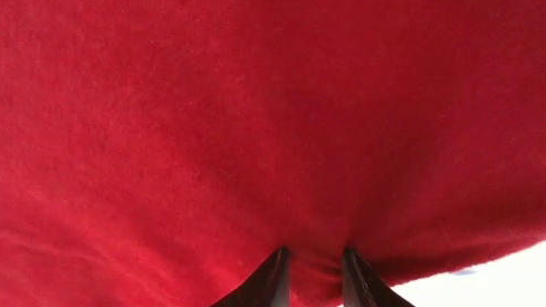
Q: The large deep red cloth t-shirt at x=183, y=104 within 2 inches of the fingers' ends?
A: No
